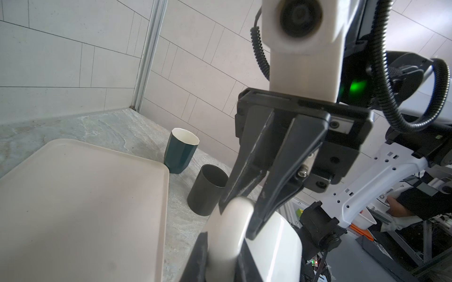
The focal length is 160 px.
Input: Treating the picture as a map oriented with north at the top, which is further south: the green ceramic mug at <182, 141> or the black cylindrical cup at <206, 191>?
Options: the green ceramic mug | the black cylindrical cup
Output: the black cylindrical cup
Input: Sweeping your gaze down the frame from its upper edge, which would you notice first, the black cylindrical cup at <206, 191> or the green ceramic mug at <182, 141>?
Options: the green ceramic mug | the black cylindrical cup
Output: the green ceramic mug
